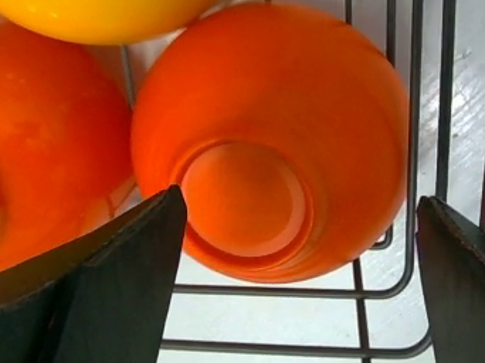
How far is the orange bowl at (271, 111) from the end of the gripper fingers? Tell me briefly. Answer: The gap is 3.6 centimeters.
